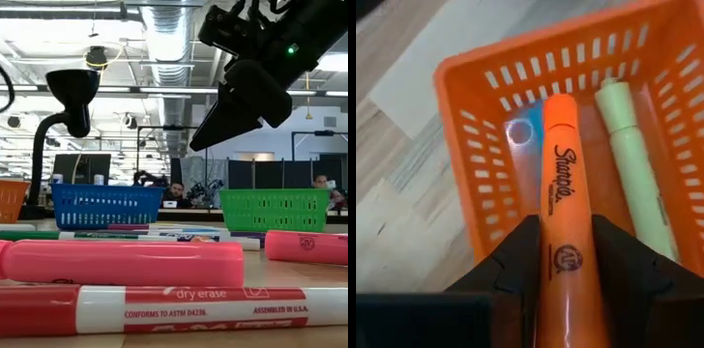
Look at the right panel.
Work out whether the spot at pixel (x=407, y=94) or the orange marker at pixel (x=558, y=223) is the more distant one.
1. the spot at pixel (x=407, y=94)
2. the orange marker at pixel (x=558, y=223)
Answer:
1
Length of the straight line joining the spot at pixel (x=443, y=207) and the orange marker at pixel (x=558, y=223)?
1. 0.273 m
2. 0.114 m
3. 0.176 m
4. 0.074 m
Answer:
2
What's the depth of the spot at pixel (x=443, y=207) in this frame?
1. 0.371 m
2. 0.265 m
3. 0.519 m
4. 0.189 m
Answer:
4
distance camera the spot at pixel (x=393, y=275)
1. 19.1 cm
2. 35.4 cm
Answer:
1
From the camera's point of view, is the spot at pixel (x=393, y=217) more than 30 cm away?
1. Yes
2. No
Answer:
2
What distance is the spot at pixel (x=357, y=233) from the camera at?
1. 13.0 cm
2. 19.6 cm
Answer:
2
